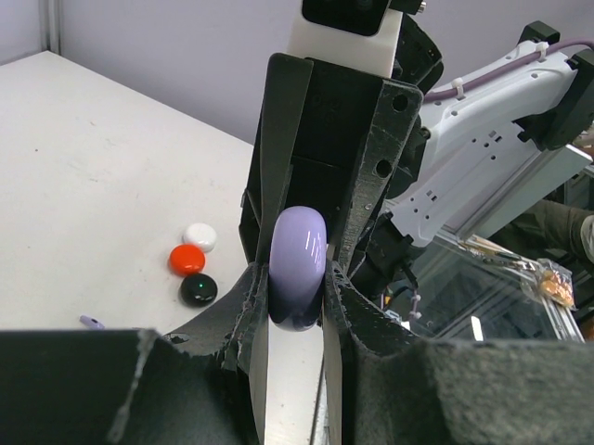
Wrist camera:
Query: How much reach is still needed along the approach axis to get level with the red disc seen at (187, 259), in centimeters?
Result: Approximately 20.1 centimetres.
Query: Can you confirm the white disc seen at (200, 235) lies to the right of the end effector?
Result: No.
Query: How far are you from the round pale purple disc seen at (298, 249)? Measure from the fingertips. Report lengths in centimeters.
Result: My estimate: 2.5 centimetres.
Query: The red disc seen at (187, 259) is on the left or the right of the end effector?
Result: Left, I think.
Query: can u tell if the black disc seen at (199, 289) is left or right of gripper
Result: Left, as far as I can tell.
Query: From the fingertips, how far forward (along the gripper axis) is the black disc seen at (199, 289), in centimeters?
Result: About 15.6 centimetres, forward only.
